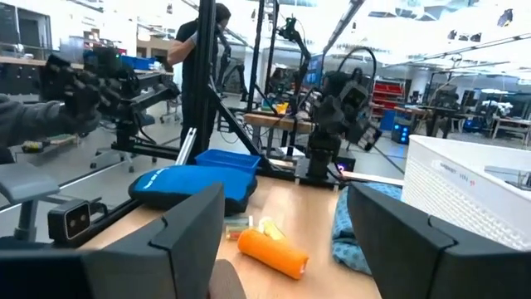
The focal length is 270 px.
Query: If a vertical line swept across the image from left to right, which would it hit last: the blue pouch @ column 191, row 184 or the orange roll @ column 272, row 252?
Result: the orange roll
Query: Which way, rightward or leftward in the camera's view, must the orange roll @ column 272, row 252 be slid to knock into the blue pouch @ column 191, row 184?
Result: leftward
Query: Compared with the blue pouch @ column 191, row 184, does the orange roll @ column 272, row 252 have more room between it and the photo's bottom edge?
Result: no
